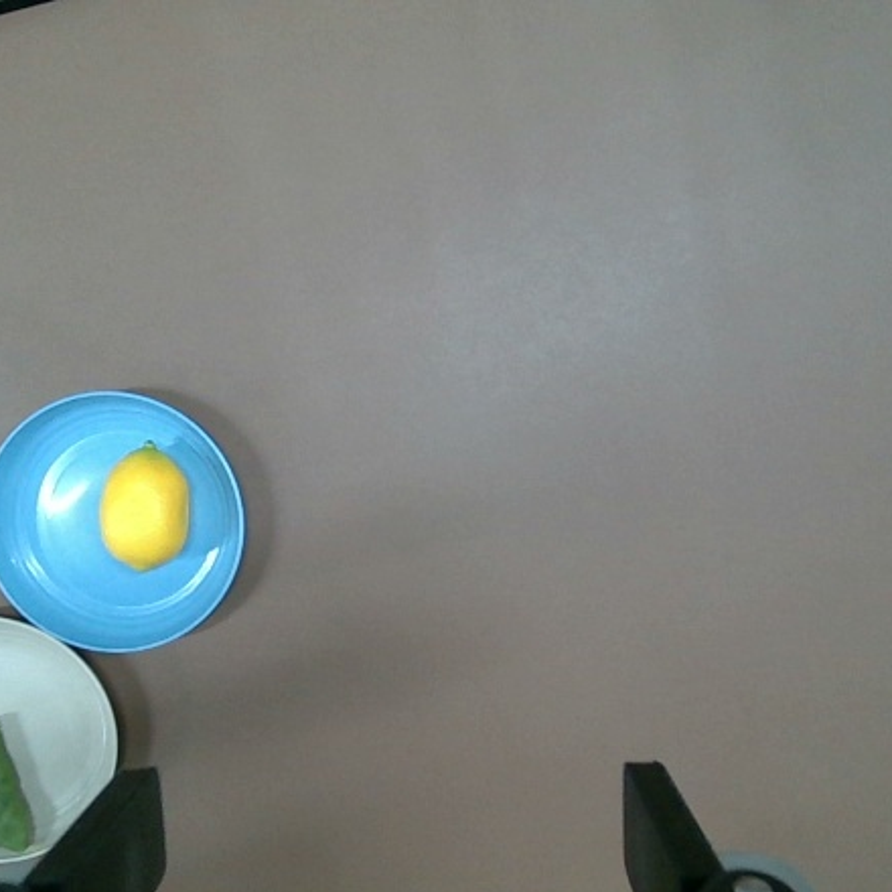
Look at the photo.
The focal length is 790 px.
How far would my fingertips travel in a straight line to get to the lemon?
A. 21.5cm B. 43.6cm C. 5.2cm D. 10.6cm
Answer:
B
